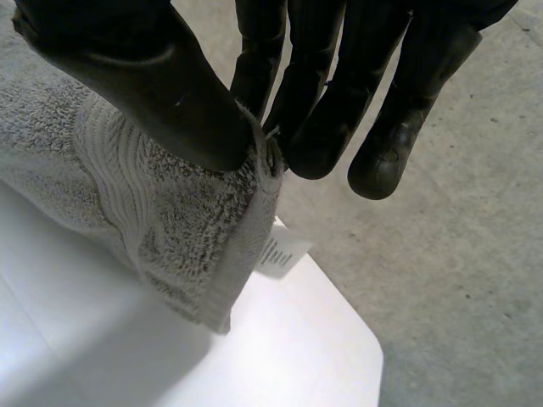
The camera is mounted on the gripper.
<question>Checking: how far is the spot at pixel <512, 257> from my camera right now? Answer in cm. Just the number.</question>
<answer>62.0</answer>
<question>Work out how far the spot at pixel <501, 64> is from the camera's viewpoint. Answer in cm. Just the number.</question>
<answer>56.7</answer>
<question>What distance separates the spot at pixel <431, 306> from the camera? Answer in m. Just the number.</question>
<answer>0.694</answer>
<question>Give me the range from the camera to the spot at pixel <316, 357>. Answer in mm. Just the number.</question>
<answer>546</answer>
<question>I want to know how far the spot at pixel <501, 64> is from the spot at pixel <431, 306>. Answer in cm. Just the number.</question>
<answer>47.7</answer>
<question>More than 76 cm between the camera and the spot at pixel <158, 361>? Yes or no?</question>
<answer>no</answer>
